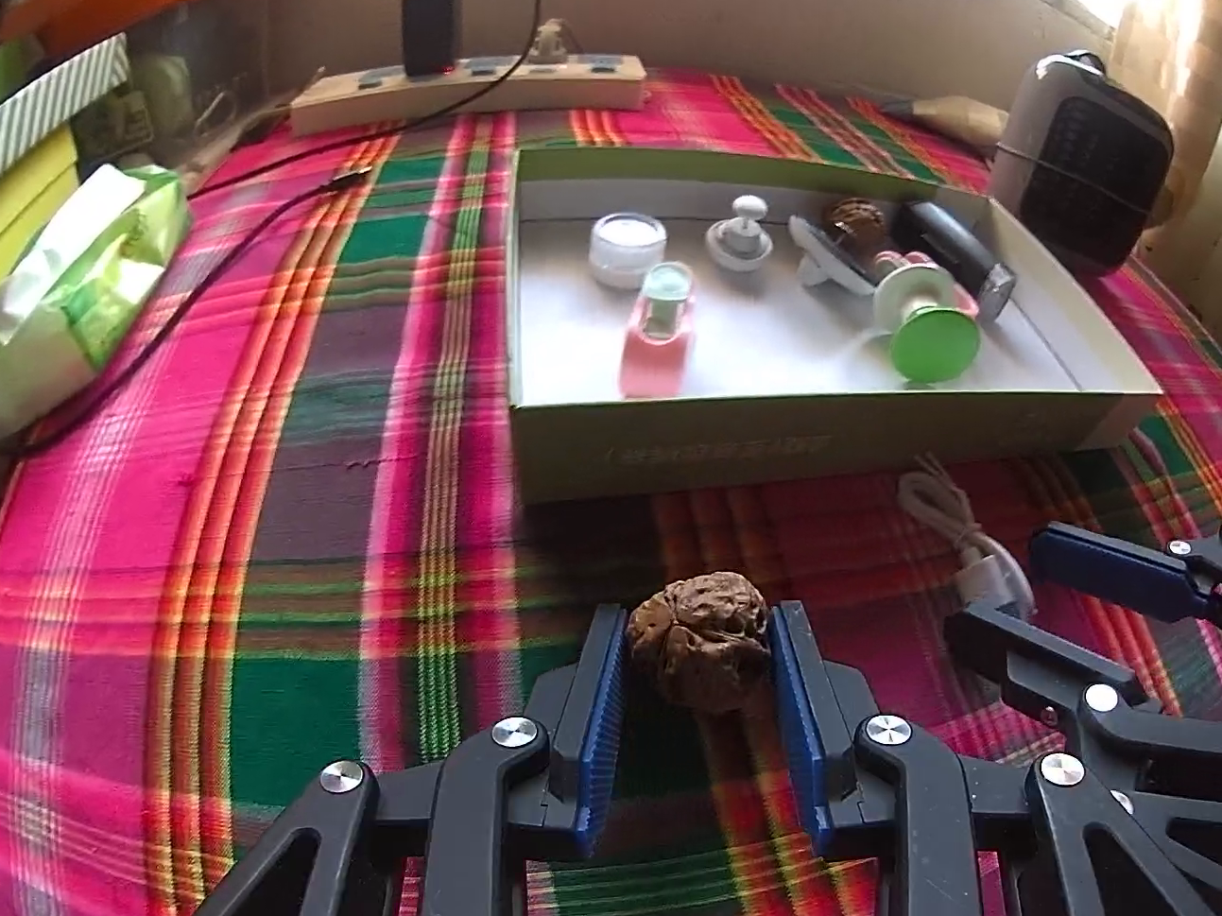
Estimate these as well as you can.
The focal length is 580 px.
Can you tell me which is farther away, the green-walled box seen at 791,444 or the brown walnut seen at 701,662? The green-walled box
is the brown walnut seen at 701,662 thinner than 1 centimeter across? No
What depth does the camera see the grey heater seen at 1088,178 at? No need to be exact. Roughly 26 centimeters
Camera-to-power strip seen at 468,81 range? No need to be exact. Roughly 30 centimeters
